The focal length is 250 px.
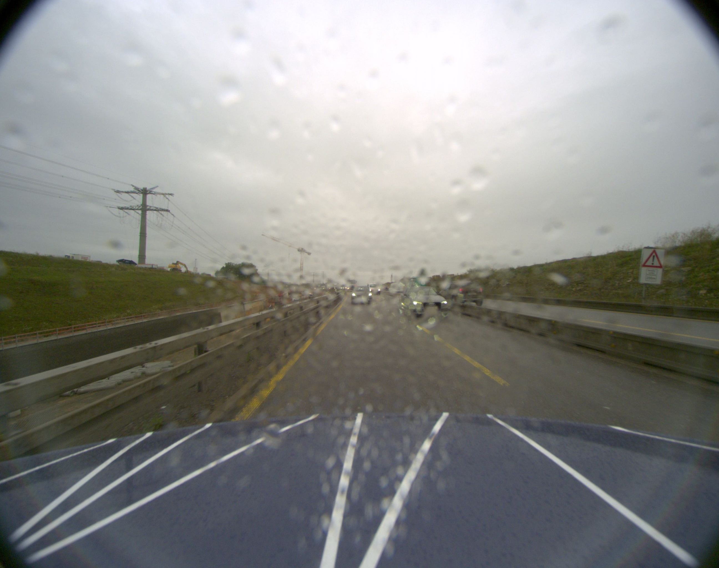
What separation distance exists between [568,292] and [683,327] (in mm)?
15693

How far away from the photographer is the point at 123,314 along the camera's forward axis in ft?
150

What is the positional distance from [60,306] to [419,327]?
5748 cm

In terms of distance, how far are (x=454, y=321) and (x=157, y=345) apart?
191ft

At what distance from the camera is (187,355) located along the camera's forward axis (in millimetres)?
3168

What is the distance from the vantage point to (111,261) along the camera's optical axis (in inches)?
2483

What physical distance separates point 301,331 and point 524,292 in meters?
27.8

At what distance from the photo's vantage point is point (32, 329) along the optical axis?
109 ft

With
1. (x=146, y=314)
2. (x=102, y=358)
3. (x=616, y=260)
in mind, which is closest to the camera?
(x=616, y=260)

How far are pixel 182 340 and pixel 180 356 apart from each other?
64.4 m

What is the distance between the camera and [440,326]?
9.70 meters

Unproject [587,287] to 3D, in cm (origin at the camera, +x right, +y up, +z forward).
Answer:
(2014, -7, 2241)

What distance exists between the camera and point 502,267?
43344mm

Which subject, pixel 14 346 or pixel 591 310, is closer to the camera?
pixel 591 310

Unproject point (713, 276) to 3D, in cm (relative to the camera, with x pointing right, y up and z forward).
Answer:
(2119, 65, 1520)

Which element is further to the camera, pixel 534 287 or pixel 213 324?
pixel 213 324

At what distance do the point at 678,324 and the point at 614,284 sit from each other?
14.6 meters

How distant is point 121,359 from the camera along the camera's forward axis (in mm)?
41219

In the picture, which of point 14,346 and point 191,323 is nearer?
point 14,346

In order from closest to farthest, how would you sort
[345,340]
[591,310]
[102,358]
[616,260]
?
1. [345,340]
2. [591,310]
3. [616,260]
4. [102,358]

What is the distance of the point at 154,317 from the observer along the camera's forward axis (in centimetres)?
4864

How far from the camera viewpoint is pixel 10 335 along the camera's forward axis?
102 feet

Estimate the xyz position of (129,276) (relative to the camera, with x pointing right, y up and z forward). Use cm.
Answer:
(-5432, 247, 5921)
